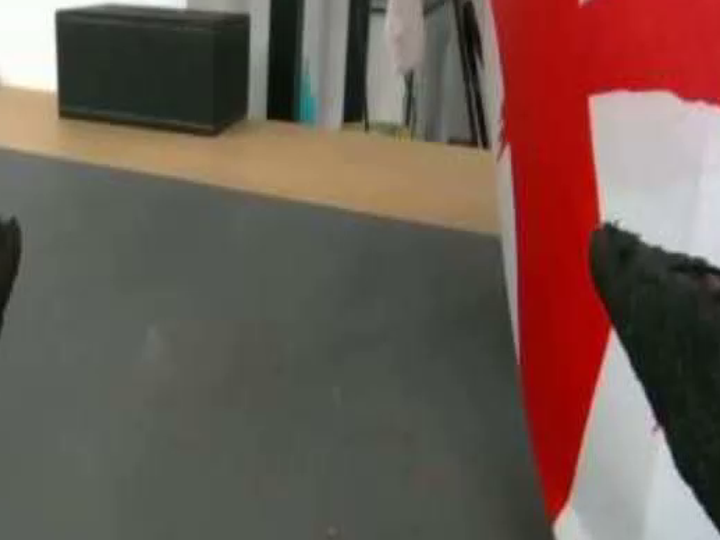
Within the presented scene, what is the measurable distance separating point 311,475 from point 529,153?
13.3cm

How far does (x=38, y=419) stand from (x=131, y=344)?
0.233 feet

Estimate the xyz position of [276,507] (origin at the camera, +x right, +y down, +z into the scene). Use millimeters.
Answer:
(-34, 71, 273)

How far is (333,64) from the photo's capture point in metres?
1.441

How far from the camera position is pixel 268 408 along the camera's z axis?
1.074 ft

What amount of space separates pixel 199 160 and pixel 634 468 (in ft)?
1.706

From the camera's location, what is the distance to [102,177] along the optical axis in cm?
58.4

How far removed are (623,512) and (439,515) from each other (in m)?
0.085

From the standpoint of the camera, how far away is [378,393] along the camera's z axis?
0.350 meters

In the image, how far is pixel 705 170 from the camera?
0.613ft

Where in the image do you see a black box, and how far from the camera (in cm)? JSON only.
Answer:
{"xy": [152, 68], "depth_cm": 73.0}

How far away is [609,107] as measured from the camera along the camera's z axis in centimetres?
20.2

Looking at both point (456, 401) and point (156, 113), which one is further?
point (156, 113)

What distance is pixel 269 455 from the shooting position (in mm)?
298

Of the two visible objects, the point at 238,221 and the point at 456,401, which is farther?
the point at 238,221

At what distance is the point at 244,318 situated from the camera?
399 millimetres

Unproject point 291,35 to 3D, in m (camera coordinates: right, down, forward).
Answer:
(-0.098, -0.247, 0.946)

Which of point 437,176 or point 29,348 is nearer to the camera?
point 29,348
